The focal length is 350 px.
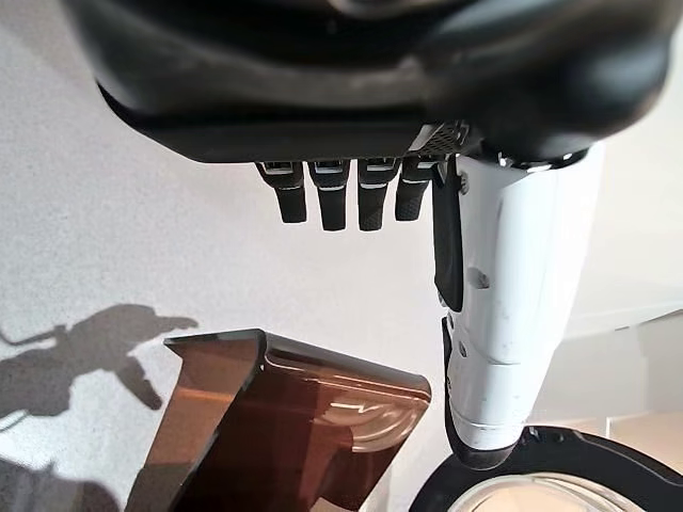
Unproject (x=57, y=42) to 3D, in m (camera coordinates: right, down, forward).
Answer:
(-0.516, -0.365, 0.602)

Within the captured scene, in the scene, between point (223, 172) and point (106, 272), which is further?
point (223, 172)

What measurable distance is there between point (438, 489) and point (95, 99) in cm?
85.0

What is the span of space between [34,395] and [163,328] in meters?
0.170

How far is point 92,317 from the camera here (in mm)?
498

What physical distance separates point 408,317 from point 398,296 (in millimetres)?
71

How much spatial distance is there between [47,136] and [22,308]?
0.275 m

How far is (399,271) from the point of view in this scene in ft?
3.517

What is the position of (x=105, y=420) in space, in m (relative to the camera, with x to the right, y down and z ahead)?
(-0.334, 0.233, 0.468)

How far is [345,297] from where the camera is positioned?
885 mm

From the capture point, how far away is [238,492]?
35.4 cm

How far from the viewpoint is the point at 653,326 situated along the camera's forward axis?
51.87 inches

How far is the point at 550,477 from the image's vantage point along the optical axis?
407 millimetres

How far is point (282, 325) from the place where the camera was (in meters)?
0.728

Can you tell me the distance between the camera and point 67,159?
54.8cm

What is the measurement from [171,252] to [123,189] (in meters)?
0.131

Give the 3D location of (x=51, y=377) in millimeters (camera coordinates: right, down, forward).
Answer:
(-388, 165, 446)

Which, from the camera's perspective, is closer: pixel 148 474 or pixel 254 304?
pixel 148 474

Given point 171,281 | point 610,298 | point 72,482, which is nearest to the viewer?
point 72,482

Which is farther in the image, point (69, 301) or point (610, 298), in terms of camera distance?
point (610, 298)

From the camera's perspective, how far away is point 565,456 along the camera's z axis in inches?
16.89

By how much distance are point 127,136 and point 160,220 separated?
0.558ft

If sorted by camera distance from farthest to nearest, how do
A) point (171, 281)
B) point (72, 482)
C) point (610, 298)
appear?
point (610, 298) → point (171, 281) → point (72, 482)
